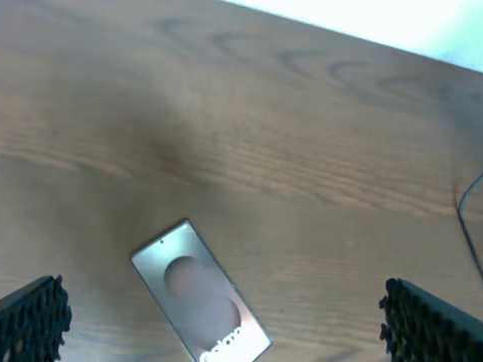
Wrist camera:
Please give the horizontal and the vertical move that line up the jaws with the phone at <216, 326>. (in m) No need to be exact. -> 0.02 metres to the left, then 0.21 metres down
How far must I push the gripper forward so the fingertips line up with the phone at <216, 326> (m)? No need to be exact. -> 0.17 metres
